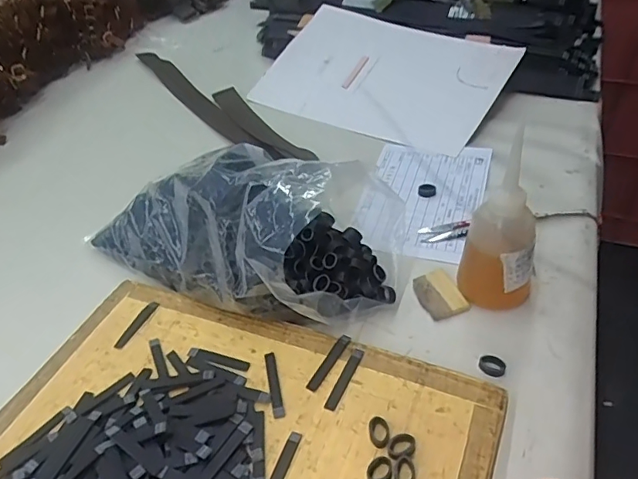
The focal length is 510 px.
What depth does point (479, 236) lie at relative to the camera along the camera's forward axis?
0.435 meters

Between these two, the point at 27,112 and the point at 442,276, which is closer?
the point at 442,276

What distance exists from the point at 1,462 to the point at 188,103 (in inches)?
23.58

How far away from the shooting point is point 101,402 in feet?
1.393

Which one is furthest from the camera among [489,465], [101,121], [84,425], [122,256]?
[101,121]

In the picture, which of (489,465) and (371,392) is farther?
(371,392)

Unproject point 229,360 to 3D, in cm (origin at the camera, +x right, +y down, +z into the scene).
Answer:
(-7.9, 10.7, 44.7)

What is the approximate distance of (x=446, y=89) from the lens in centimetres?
79.3

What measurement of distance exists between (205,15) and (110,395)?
0.929 metres

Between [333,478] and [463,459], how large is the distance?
95mm

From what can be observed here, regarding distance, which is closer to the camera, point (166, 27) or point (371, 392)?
point (371, 392)

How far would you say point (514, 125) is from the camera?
727 mm

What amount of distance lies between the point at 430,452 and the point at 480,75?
1.878ft

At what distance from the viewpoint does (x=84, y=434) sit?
0.396 metres

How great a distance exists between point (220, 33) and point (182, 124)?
1.337 ft

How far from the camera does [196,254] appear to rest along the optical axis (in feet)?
1.529

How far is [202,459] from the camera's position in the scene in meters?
0.368

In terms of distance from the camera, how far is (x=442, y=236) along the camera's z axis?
557 millimetres

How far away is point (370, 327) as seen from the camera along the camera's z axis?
47.2 centimetres

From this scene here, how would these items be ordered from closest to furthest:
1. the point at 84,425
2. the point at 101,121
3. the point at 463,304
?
1. the point at 84,425
2. the point at 463,304
3. the point at 101,121

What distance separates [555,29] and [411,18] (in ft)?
0.773

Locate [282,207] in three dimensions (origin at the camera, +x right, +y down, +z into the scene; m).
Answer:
(-0.027, -0.024, 0.373)

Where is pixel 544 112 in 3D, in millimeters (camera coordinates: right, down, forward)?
(331, -187, 746)
